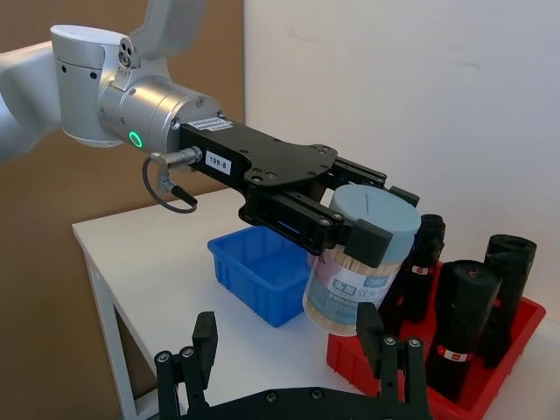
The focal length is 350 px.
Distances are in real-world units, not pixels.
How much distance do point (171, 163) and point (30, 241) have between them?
2.335 feet

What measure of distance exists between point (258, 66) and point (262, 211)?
2.569ft

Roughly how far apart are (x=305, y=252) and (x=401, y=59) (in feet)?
1.269

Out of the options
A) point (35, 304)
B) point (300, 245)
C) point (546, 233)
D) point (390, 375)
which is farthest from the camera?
point (35, 304)

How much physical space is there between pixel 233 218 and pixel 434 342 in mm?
515

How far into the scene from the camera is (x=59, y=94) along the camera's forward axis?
26.0cm

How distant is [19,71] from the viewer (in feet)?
0.846

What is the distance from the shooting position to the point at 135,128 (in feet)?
0.763

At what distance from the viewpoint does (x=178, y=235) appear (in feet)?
2.355

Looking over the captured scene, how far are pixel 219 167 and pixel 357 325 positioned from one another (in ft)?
0.394

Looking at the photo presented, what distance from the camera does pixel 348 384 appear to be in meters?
0.405

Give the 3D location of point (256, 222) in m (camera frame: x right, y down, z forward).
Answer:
(-0.011, 0.006, 0.180)

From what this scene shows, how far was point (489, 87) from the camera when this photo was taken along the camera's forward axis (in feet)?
1.641

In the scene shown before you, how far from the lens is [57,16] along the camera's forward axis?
2.092 ft

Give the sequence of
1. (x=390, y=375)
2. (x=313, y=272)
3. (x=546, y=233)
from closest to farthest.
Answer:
(x=390, y=375)
(x=313, y=272)
(x=546, y=233)

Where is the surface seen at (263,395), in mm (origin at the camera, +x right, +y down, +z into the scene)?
(-5, 63, 117)

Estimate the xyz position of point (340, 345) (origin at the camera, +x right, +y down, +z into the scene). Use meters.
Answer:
(0.072, 0.155, 0.395)

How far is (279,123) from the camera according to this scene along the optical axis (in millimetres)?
867

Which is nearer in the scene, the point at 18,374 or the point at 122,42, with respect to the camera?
the point at 122,42

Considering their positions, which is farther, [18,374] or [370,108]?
[18,374]

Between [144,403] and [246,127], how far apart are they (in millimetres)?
1083

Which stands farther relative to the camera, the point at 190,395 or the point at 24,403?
the point at 24,403

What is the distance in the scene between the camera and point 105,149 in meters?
0.752
